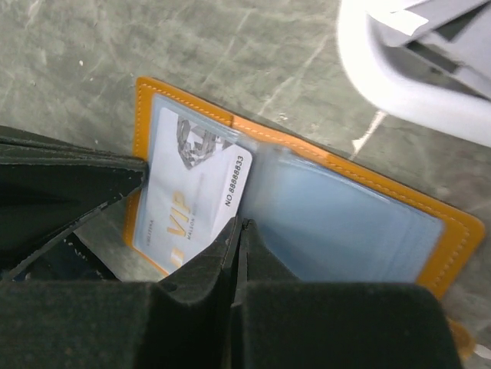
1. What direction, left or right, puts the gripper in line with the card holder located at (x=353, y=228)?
Confirmed: right.
